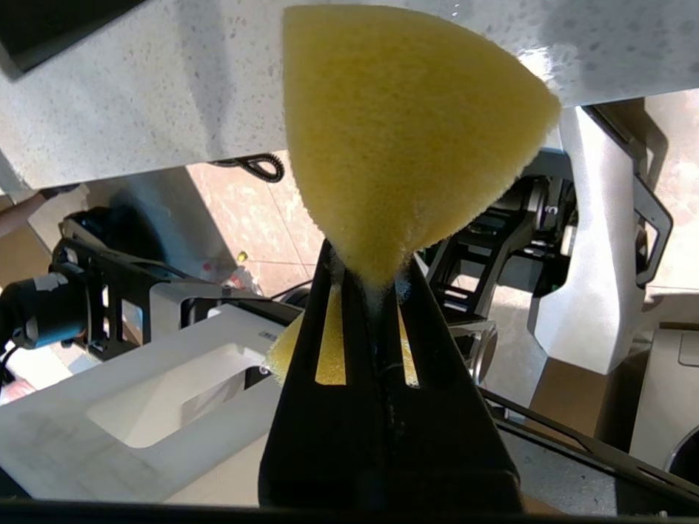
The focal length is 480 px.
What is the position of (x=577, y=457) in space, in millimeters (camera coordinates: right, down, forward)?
(148, 128, 320)

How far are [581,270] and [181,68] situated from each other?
0.829 metres

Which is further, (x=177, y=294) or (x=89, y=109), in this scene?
(x=177, y=294)

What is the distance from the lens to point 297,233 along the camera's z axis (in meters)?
1.687

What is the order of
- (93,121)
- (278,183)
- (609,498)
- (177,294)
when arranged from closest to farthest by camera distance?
1. (609,498)
2. (93,121)
3. (177,294)
4. (278,183)

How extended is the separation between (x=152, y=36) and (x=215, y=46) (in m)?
0.051

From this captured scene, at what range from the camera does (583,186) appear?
32.04 inches

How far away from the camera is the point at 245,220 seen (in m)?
1.800

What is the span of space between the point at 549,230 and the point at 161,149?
902 millimetres

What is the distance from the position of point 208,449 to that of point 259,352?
5.09 inches

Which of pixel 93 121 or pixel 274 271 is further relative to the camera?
pixel 274 271

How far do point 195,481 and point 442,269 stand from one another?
74.1cm

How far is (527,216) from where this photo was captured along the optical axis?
939 millimetres

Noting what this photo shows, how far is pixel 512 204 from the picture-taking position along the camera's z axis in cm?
94.3

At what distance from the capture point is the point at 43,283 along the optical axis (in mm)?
548

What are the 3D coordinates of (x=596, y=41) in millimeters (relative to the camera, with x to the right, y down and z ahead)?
(84, -76, 168)

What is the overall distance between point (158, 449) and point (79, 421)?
58 millimetres

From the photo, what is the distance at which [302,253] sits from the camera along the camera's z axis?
173.7 cm

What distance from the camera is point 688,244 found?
1.025 meters

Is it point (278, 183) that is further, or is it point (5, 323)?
point (278, 183)

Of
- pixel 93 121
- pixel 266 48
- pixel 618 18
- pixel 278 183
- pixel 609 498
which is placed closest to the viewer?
pixel 618 18

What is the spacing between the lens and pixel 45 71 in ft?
1.170

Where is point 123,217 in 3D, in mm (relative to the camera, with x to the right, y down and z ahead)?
(-1073, -209, 2199)
